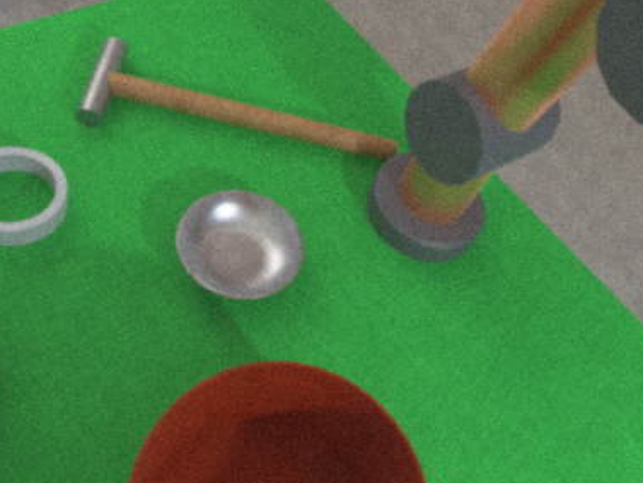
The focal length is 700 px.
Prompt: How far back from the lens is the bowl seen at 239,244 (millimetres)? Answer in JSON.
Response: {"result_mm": 684}

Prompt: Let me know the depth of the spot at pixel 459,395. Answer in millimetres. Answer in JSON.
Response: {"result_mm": 659}

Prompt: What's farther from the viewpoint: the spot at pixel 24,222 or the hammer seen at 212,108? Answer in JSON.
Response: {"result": "hammer seen at 212,108"}

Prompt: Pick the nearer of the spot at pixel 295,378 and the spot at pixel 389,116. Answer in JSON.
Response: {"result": "spot at pixel 295,378"}

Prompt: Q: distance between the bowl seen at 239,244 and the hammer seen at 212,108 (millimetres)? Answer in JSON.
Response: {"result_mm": 163}

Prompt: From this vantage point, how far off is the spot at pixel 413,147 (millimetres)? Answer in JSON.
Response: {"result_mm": 653}

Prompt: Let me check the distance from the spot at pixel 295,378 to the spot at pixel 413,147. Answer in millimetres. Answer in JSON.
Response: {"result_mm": 253}

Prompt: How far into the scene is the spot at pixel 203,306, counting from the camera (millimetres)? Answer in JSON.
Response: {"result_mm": 643}

